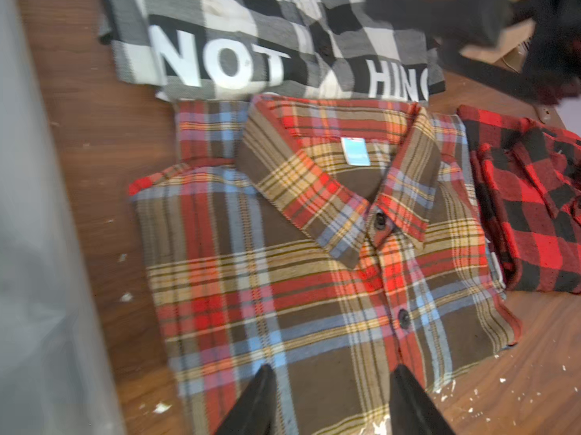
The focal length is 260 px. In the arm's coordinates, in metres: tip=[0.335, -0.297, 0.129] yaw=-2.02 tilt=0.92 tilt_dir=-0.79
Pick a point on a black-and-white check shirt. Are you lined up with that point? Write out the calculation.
Black-and-white check shirt: at (218, 31)
Spot straight below the gripper: (270, 346)
Offset right in the image ~ -0.065 m
Offset up in the image ~ 0.202 m
Image right, in the arm's axes = (cos(yaw), sin(yaw)) = (cos(-2.02), sin(-2.02)) = (-0.434, -0.901)
Image up, in the arm's axes = (-sin(yaw), cos(yaw)) = (0.901, -0.434)
Move = offset right * image right + offset up * image up = -0.065 * (-0.434, -0.901) + 0.202 * (0.901, -0.434) = (0.210, -0.029) m
Target = tip + move = (0.335, -0.297) + (0.210, -0.029) = (0.545, -0.326) m
Length of the move = sqrt(0.210**2 + (-0.029)**2) = 0.212 m
Lined up (within 0.02 m)? 0.212 >= 0.02, so no
